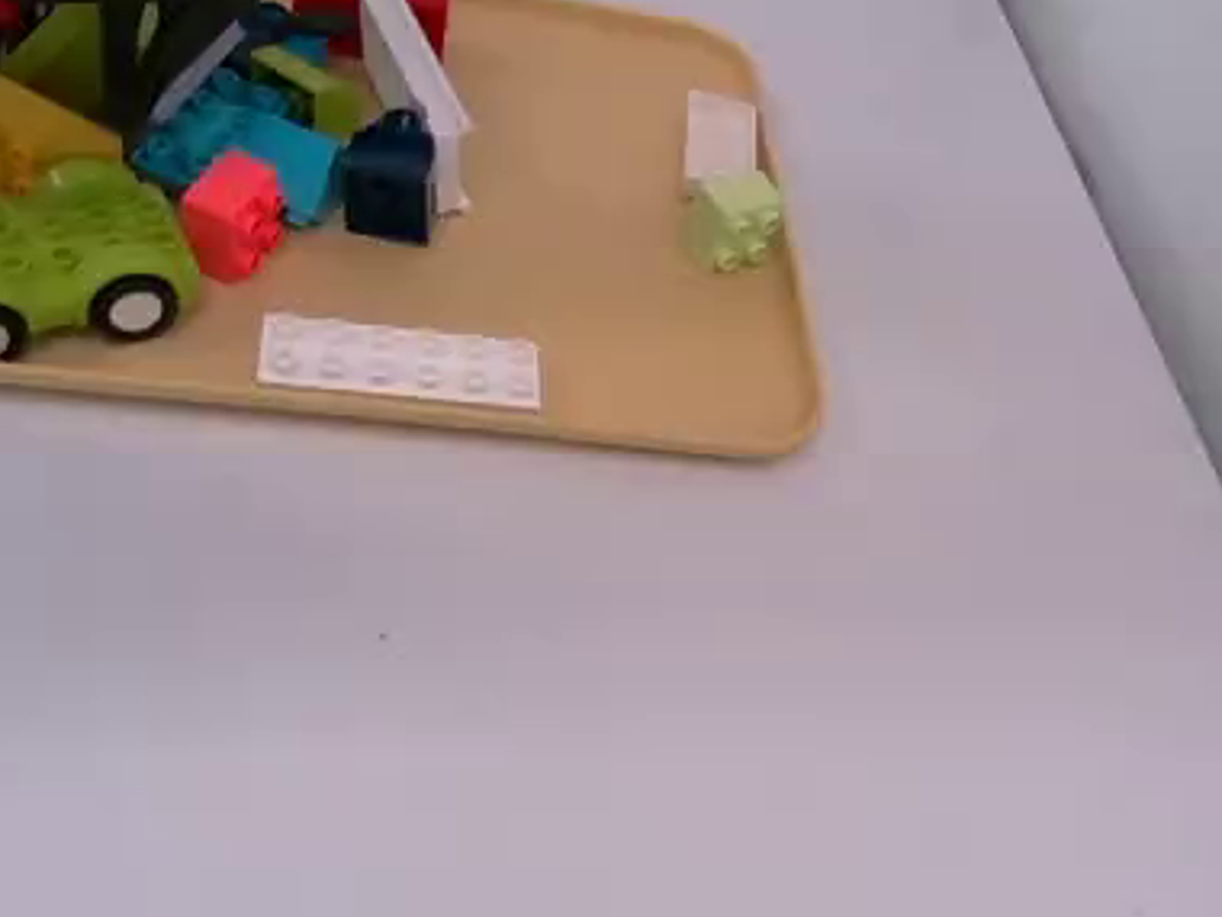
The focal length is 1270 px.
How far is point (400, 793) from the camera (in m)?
0.36
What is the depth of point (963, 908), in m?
0.39
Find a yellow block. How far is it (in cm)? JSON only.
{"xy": [14, 130], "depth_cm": 43.0}
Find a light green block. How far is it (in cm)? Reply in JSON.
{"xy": [738, 210], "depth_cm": 50.0}
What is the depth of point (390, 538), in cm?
41.1
